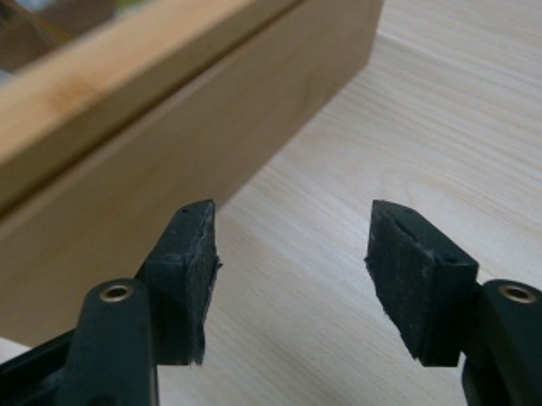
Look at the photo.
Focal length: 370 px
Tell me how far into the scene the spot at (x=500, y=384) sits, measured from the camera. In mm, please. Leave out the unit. 62
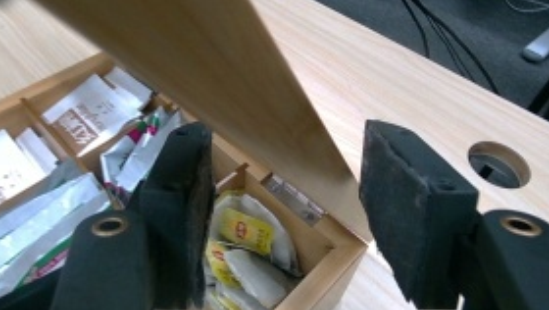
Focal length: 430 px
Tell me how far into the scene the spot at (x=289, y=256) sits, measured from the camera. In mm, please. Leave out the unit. 249
